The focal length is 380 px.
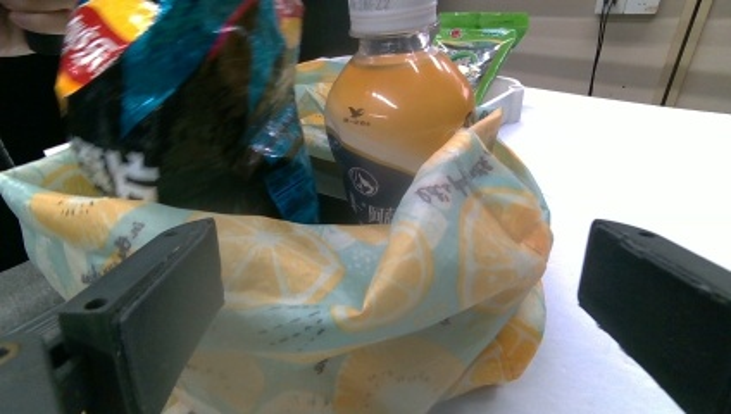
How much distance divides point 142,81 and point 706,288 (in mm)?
135

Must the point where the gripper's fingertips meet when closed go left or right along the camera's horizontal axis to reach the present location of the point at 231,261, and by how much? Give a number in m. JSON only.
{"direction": "left", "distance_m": 0.043}

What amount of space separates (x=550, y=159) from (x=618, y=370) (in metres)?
0.21

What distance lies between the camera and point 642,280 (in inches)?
2.86

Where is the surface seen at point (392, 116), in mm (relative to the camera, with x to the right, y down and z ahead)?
(9, -31, 129)

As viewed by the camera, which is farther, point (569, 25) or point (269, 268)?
point (569, 25)

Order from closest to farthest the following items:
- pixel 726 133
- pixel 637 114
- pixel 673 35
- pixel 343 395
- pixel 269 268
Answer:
pixel 269 268 → pixel 343 395 → pixel 726 133 → pixel 637 114 → pixel 673 35

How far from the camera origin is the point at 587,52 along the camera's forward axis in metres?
1.33

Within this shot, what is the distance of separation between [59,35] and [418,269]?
321 mm

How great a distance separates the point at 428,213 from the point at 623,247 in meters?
0.04

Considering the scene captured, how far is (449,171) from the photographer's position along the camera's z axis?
10.7cm

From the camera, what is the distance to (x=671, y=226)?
0.820 feet

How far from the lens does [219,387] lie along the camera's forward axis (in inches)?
4.24

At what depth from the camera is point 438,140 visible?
13.2 centimetres

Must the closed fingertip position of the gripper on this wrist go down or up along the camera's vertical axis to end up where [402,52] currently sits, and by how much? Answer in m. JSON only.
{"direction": "up", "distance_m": 0.061}

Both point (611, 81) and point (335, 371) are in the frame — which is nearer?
point (335, 371)

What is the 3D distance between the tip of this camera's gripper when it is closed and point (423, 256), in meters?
0.02

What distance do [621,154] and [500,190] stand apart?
29.2 cm

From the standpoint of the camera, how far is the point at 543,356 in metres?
0.19

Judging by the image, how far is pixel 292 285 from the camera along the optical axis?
10.6 centimetres

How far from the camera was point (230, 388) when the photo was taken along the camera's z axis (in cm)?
11.1

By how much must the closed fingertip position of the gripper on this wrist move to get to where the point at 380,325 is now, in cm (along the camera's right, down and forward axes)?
(-0.5, 2.5, -1.2)

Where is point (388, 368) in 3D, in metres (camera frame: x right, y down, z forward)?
(0.008, 0.054, 0.124)

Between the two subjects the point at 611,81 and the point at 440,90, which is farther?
the point at 611,81

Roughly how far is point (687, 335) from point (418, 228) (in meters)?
0.06

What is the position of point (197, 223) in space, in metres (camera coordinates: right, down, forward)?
(-0.037, 0.004, 0.082)

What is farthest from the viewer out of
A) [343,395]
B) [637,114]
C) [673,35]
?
[673,35]
